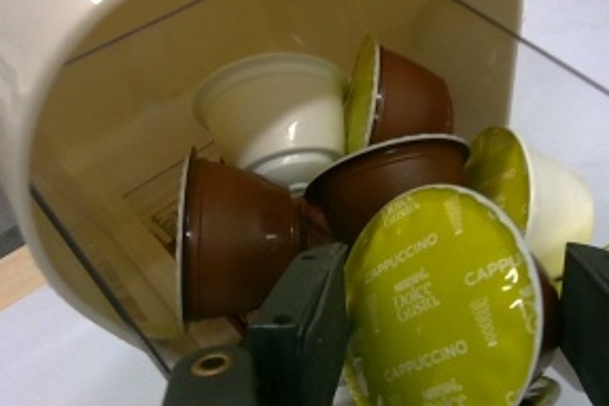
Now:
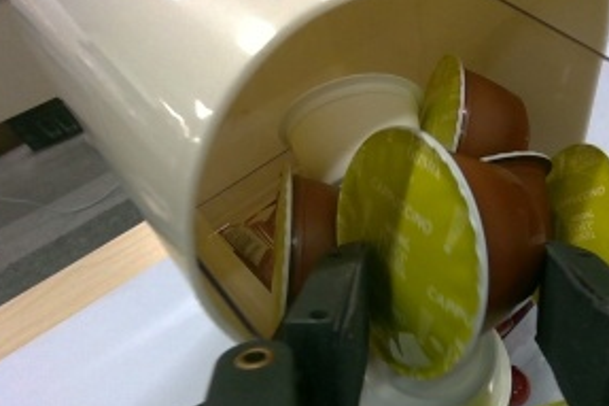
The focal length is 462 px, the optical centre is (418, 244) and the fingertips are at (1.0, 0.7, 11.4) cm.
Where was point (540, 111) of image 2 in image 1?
[465, 94]
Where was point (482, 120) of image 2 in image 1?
[399, 103]
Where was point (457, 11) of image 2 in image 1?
out of view
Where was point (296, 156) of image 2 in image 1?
[213, 138]
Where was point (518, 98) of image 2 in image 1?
[442, 81]
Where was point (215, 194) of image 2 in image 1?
[142, 183]
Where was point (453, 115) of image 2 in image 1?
[368, 97]
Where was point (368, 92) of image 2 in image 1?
[283, 72]
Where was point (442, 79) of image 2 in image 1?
[363, 59]
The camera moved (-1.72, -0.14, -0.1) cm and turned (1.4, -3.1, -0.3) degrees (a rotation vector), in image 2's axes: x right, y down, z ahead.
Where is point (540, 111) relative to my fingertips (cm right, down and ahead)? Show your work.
In image 1: (465, 94)
Lens distortion: small
With the camera's turn undone = (465, 94) rotated by (-1.4, 3.1, 0.3) degrees = (491, 106)
Parallax in x = 491 - 540 = -49 px
Pixels from centre = 491 - 418 = 73 px
Depth = (focal length * move right - pixels from centre * move ahead) / parallax = (462 * (-1.72) - 73 * (-0.1)) / (-49) = (-794.64 - (-7.3)) / (-49) = -787.34 / (-49) = 16.1 cm
Right of the camera = (x - centre x) * depth / focal length = (540 - 418) * 16.1 / 462 = 4.3 cm
Down from the camera = (y - centre y) * depth / focal length = (111 - 244) * 16.1 / 462 = -4.6 cm
Offset = (right, down, depth) - fingertips = (4.3, -4.6, 16.1) - (1.0, 0.7, 11.4) = (3.3, -5.3, 4.7) cm
If I closed now, would that point be between the fingertips? no
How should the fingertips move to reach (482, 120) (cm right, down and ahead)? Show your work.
In image 1: (399, 103)
Lens distortion: small
With the camera's turn undone = (399, 103) rotated by (-1.4, 3.1, 0.3) degrees = (425, 115)
Parallax in x = 425 - 482 = -57 px
Pixels from centre = 425 - 418 = 7 px
Depth = (focal length * move right - pixels from centre * move ahead) / parallax = (462 * (-1.72) - 7 * (-0.1)) / (-57) = (-794.64 - (-0.7)) / (-57) = -793.94 / (-57) = 13.9 cm
Right of the camera = (x - centre x) * depth / focal length = (482 - 418) * 13.9 / 462 = 1.9 cm
Down from the camera = (y - centre y) * depth / focal length = (120 - 244) * 13.9 / 462 = -3.7 cm
Offset = (right, down, depth) - fingertips = (1.9, -3.7, 13.9) - (1.0, 0.7, 11.4) = (0.9, -4.4, 2.5) cm
If I closed now, would that point be between the fingertips? no
